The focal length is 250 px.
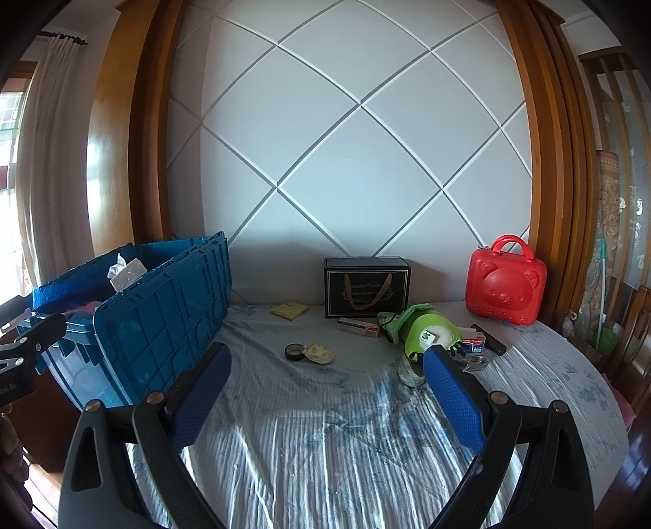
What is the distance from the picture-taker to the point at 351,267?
2.576ft

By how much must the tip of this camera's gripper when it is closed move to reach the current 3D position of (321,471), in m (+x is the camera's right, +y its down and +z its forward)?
(-0.009, 0.289, 0.193)

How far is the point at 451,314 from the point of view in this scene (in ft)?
2.681

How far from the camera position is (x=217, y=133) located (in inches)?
29.51

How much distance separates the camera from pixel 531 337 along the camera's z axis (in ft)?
1.993

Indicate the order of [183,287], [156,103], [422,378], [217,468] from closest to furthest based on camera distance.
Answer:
[217,468] < [183,287] < [422,378] < [156,103]

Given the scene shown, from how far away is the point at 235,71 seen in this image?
2.173ft

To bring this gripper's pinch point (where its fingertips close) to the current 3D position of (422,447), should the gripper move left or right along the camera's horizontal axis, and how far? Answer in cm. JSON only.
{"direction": "right", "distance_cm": 17.5}

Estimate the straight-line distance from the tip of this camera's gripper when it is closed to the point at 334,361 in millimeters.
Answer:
525

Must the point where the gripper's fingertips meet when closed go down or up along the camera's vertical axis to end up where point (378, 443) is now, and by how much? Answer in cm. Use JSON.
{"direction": "down", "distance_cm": 26.9}

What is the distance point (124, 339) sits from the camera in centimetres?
25.3

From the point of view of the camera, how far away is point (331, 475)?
0.314m

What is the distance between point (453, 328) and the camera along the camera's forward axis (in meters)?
0.518

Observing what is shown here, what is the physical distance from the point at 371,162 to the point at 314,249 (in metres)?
0.370

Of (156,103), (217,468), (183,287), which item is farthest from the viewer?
(156,103)

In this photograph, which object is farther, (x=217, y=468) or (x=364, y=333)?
(x=364, y=333)

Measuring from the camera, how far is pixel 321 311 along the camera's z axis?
888 mm

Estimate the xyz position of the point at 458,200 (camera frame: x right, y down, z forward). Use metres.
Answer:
(0.501, -0.284, 0.819)

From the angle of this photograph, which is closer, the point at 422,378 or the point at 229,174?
the point at 422,378

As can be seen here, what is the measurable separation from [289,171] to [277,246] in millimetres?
270

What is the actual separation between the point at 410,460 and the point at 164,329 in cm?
48.3

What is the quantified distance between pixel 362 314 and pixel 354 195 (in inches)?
16.06

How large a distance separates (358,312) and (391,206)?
0.387m

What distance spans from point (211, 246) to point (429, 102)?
885 millimetres

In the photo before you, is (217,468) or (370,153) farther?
(370,153)

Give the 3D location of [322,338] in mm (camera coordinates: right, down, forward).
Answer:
(-9, 184, 720)

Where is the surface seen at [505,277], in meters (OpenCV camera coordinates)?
(0.588, 0.005, 0.663)
